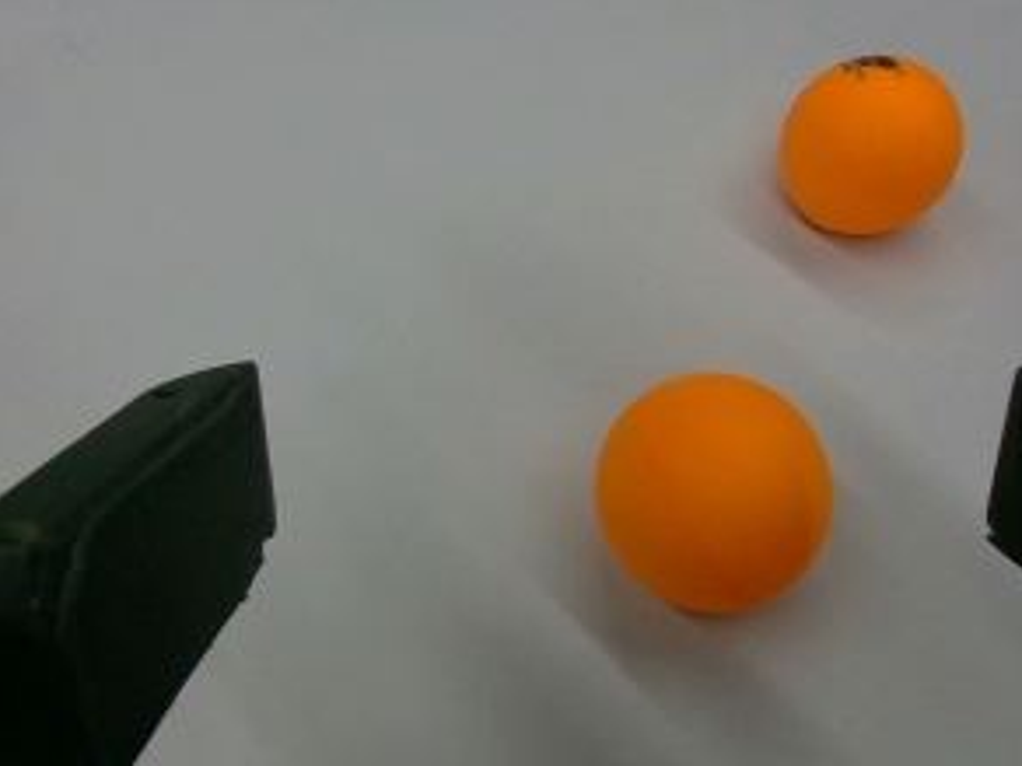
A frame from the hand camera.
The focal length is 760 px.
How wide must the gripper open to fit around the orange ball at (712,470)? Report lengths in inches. 1.5 inches
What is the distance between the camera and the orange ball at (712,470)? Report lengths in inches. 4.6 inches
